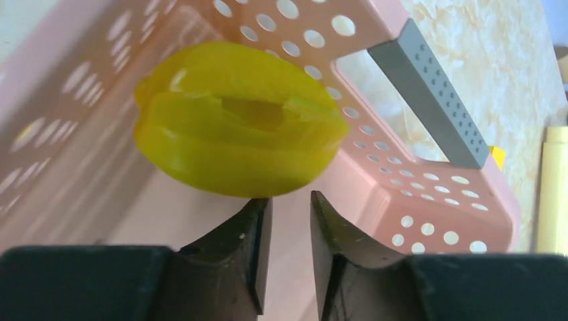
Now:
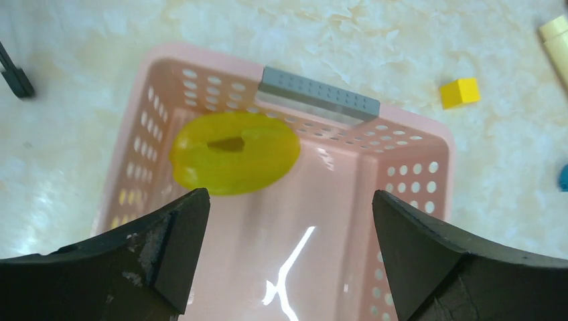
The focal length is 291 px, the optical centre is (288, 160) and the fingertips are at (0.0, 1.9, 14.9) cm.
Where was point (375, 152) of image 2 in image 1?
[400, 191]
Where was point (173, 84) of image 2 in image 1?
out of view
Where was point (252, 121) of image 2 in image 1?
[307, 89]
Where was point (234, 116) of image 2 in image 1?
[281, 67]
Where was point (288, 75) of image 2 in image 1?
[429, 51]
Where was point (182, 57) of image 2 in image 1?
out of view
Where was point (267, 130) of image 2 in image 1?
[324, 114]
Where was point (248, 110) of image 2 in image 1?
[307, 69]
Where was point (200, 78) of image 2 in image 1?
out of view
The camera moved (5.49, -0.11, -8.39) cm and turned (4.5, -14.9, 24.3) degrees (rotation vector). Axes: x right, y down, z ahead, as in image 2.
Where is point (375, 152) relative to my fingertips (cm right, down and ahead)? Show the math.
Same point in image 1: (400, 191)
Lens distortion: small
Without the rotation = (400, 191) rotated by (-4.5, 14.9, -24.3) degrees = (506, 146)
Disparity in x = 506 - 375 = 131 px
Pixels from centre = 506 - 288 = 218 px
Depth = (focal length · move right - pixels from centre · move ahead) / disparity = (291 · 5.49 - 218 · (-8.39)) / 131 = (1597.59 - (-1829.02)) / 131 = 3426.61 / 131 = 26.2 cm
Right of the camera = (x - centre x) · depth / focal length = (375 - 288) · 26.2 / 291 = 7.8 cm
Down from the camera = (y - centre y) · depth / focal length = (152 - 160) · 26.2 / 291 = -0.7 cm
From the fingertips = (right, down, depth) - fingertips = (7.8, -0.7, 26.2) - (0.0, 1.9, 14.9) = (7.8, -2.6, 11.3) cm
Between the fingers? no
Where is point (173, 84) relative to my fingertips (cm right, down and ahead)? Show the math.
Same point in image 1: out of view, so can't triangulate
Depth ≈ 18.5 cm
Right of the camera = (x - centre x) · depth / focal length = (173 - 288) · 18.5 / 291 = -7.3 cm
Down from the camera = (y - centre y) · depth / focal length = (84 - 160) · 18.5 / 291 = -4.8 cm
From the fingertips = (right, down, depth) - fingertips = (-7.3, -4.8, 18.5) - (0.0, 1.9, 14.9) = (-7.3, -6.7, 3.6) cm
Between the fingers? no
